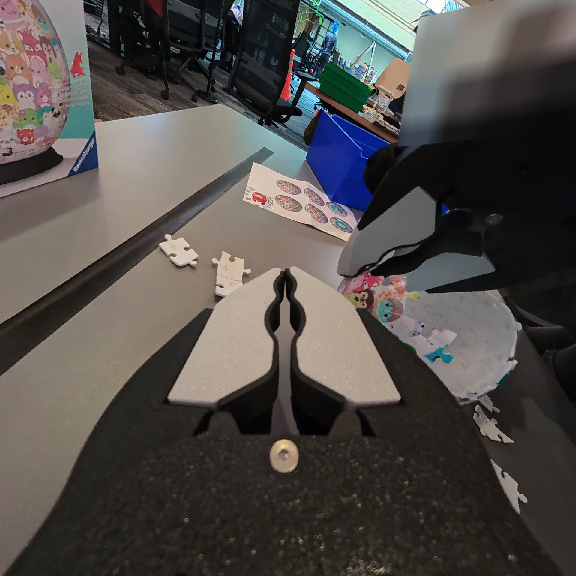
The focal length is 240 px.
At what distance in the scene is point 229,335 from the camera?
83 millimetres

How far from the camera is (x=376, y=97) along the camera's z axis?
2344mm

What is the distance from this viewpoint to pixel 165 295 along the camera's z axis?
19.2cm

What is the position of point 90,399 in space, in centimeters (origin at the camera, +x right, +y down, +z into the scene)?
(-10.8, 6.1, 13.2)

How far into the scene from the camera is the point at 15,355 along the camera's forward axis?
0.431 ft

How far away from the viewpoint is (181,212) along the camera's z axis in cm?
26.6

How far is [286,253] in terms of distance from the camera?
0.977 ft

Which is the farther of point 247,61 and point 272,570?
point 247,61

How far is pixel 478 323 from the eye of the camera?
17.7 centimetres

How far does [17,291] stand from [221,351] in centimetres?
16.7

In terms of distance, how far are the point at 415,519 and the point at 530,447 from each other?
1.114 feet

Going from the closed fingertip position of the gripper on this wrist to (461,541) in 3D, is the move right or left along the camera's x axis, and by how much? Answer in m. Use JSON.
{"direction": "right", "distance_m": 0.029}

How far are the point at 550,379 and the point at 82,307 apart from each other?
590 millimetres

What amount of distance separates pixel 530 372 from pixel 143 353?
501 millimetres

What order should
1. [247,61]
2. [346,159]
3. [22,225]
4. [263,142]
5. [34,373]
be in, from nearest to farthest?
1. [34,373]
2. [22,225]
3. [346,159]
4. [263,142]
5. [247,61]

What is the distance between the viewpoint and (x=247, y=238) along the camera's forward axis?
285 millimetres

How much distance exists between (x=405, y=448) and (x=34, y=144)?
11.94 inches

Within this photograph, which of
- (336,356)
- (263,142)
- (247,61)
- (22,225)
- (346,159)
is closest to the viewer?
(336,356)

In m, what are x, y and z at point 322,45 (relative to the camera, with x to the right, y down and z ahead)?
(0.707, -4.946, 4.934)

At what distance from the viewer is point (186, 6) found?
198.8 centimetres

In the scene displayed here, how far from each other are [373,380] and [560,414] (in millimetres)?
438

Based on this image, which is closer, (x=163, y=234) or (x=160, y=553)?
(x=160, y=553)

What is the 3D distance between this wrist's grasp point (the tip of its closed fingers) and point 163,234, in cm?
15.5

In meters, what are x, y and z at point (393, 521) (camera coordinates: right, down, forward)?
(0.018, 0.039, 0.041)

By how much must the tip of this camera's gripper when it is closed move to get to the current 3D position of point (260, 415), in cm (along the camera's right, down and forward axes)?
(-1.7, 9.5, 1.9)

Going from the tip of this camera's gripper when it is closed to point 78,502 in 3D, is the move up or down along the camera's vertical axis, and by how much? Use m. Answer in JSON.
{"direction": "down", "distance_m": 0.050}

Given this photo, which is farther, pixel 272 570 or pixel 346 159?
pixel 346 159
